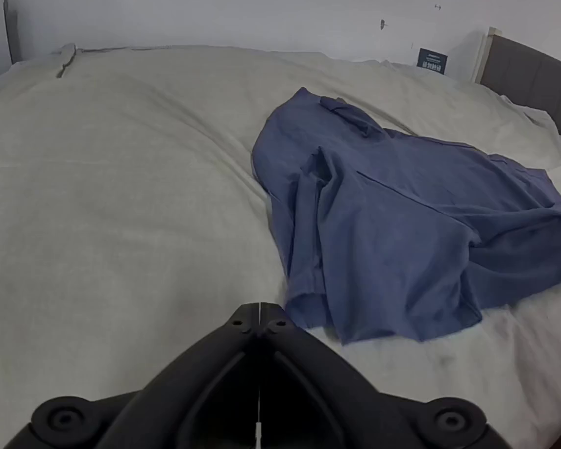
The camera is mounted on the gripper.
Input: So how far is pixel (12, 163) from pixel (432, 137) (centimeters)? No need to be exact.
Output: Best guess: 67 cm.
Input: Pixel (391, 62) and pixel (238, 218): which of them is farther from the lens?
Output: The more distant is pixel (391, 62).
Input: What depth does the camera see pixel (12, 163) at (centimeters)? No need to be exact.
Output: Around 24 cm.
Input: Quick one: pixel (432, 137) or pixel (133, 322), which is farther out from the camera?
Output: Pixel (432, 137) is the farther one.
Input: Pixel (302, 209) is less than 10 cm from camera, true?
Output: No
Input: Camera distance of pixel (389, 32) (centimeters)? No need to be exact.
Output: Estimated at 94 cm.
